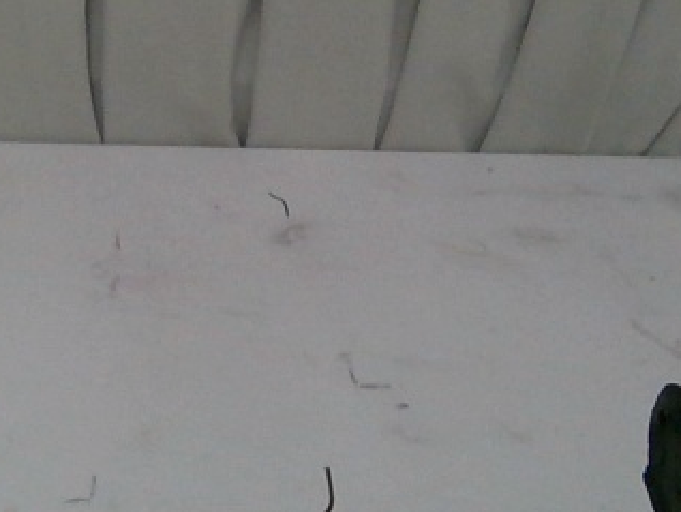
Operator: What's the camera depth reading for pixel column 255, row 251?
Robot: 576 mm
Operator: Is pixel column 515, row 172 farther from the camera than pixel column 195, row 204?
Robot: yes
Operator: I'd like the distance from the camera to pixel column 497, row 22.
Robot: 645 mm
